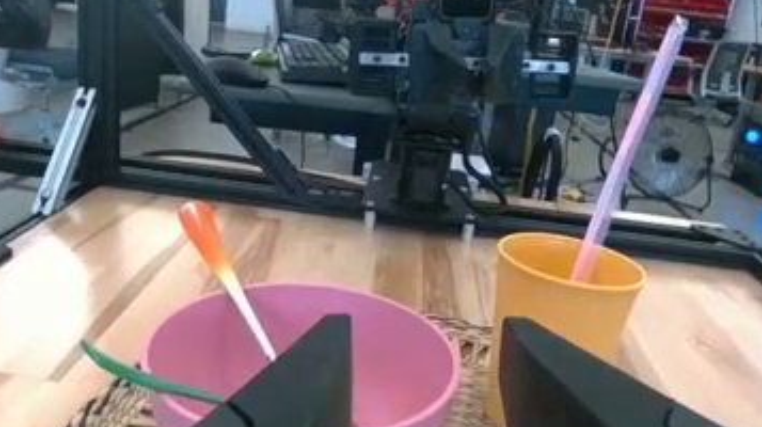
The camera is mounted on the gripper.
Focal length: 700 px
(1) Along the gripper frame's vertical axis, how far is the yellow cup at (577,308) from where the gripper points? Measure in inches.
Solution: Shift 4.6 in down.
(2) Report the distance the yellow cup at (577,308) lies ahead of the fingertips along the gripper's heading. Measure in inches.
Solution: 9.4 in ahead.
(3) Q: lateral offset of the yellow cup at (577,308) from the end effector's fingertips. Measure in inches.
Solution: 4.2 in to the right, roughly.
